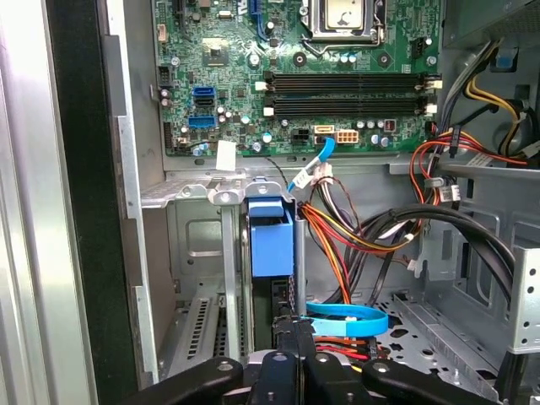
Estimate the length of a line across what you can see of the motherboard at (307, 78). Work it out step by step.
Physical size ≈ 24.3 cm
Edge pixels: (157, 78), (440, 78)
Size in pixels = 440 − 157 = 283 px
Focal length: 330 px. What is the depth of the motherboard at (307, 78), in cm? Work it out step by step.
Distance from the camera = focal length × physical size ÷ size in pixels = 330 × 24.3 ÷ 283 = 28.3 cm
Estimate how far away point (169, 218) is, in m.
0.317
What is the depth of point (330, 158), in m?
0.316
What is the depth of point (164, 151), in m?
0.296
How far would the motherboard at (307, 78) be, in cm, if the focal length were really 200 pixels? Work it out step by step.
Distance from the camera = focal length × physical size ÷ size in pixels = 200 × 24.3 ÷ 283 = 17.2 cm
